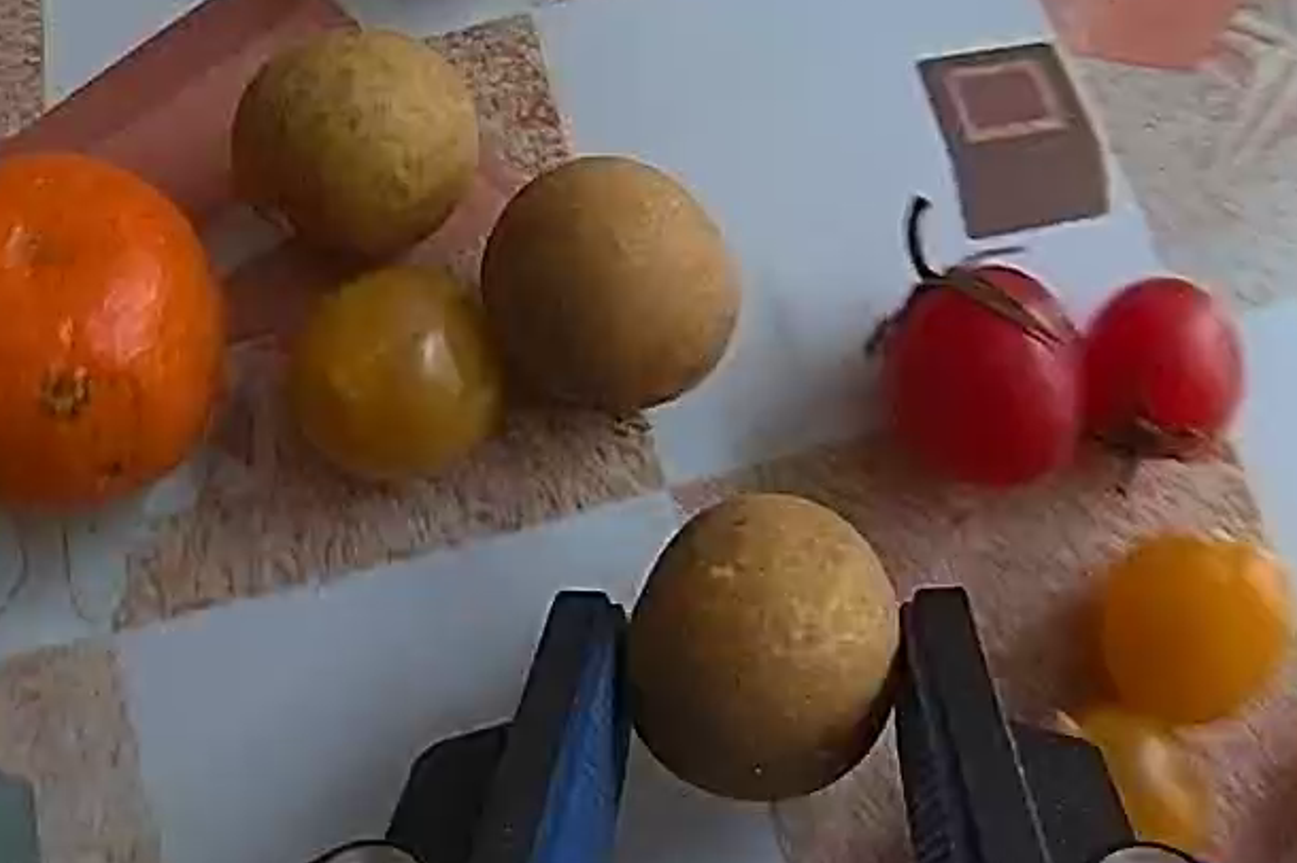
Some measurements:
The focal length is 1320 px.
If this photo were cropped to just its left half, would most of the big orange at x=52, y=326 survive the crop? yes
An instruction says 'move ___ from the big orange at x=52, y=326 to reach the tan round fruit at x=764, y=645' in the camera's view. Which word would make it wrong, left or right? left
